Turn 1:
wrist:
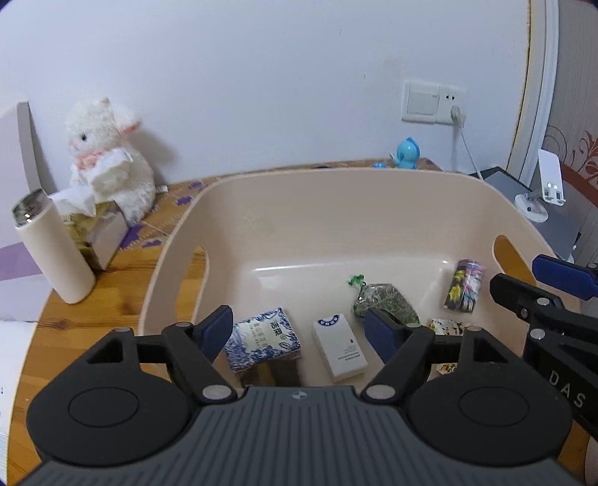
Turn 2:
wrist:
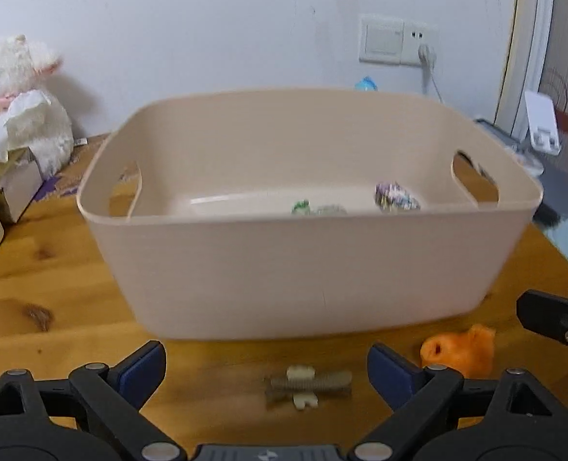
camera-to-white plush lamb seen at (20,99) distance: 37.9 cm.
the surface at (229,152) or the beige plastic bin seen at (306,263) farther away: The surface at (229,152).
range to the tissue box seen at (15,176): 36.7 cm.
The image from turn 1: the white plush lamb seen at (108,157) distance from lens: 35.1 cm.
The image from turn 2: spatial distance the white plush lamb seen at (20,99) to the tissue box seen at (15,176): 11.7 cm.
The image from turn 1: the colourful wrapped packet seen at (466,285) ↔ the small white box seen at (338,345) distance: 14.1 cm.
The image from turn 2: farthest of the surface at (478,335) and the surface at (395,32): The surface at (395,32).
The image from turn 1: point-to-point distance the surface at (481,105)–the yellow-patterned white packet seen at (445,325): 58.6 cm.
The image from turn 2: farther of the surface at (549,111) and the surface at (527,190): The surface at (549,111).
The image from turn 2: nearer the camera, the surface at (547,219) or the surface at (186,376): The surface at (186,376).
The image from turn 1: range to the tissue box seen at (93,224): 32.2 cm.
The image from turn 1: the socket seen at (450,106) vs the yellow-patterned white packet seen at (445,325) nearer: The yellow-patterned white packet.
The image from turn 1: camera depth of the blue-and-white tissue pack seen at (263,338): 23.3 cm.
